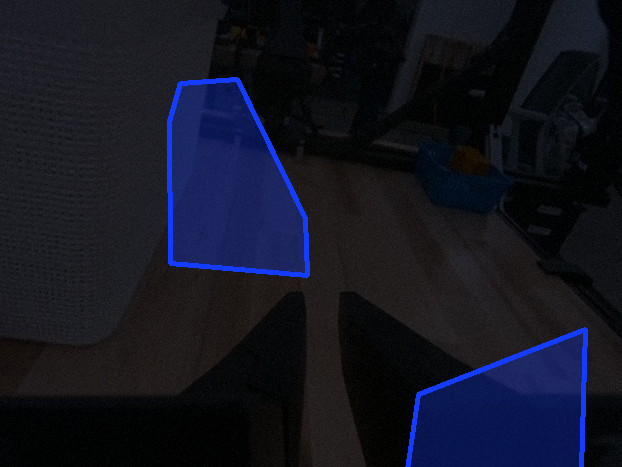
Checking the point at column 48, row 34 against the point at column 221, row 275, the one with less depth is the point at column 48, row 34.
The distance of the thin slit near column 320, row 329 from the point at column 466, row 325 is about 14.4 centimetres.
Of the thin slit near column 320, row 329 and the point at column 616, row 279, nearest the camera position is the thin slit near column 320, row 329.
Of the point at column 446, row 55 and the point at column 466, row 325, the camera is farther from the point at column 446, row 55.
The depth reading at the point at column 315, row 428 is 26.1 centimetres.
